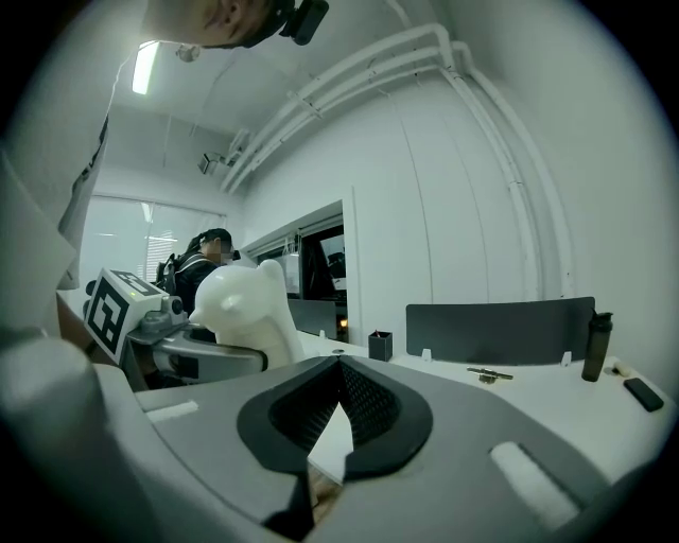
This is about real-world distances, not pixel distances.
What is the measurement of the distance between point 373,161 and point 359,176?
15.4cm

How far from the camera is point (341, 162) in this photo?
3.933 feet

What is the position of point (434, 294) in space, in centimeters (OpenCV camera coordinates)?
(51.0, 11.9, 79.7)

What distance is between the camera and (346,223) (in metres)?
1.137

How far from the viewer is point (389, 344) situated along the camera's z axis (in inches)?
25.97

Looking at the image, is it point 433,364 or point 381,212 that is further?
point 381,212

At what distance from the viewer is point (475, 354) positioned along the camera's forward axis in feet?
1.530

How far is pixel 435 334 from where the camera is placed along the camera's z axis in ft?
1.888

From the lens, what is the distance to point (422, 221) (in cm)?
83.8

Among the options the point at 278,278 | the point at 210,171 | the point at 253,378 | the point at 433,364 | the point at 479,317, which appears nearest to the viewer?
the point at 253,378

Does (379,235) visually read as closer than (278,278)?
No

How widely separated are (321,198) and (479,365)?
58.42 inches

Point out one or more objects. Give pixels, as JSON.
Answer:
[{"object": "figurine", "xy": [248, 308]}]

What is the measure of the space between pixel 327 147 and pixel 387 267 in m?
1.276

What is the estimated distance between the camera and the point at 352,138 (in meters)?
1.131

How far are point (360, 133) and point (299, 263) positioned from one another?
139.9 cm

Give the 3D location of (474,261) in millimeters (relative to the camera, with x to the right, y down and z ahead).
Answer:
(681, -56, 676)

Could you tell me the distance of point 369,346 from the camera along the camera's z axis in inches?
26.32
